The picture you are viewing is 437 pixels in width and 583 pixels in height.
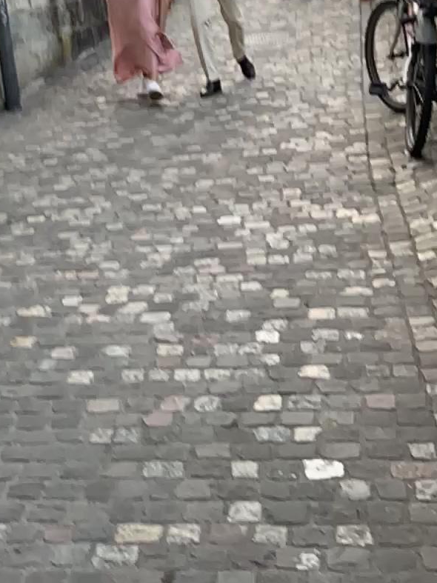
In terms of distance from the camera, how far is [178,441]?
325 cm

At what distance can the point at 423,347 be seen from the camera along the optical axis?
3694mm

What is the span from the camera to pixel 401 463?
3043 mm

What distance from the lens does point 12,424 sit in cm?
341

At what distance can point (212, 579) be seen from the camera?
262 cm
